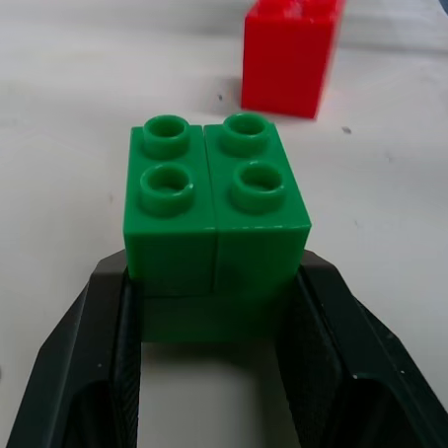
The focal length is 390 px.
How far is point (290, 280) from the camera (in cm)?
7.7
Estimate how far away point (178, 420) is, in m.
0.081
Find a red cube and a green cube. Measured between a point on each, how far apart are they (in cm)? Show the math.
Red cube: pixel (290, 55), depth ≈ 13.6 cm
Green cube: pixel (208, 213), depth ≈ 7.2 cm
Offset in the image plane ≈ 7.0 cm
Depth offset = 13.6 - 7.2 = 6.4 cm
Distance = √(offset in the image plane² + depth offset²) = √(7.0² + 6.4²) = 9.5 cm
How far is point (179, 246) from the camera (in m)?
0.071
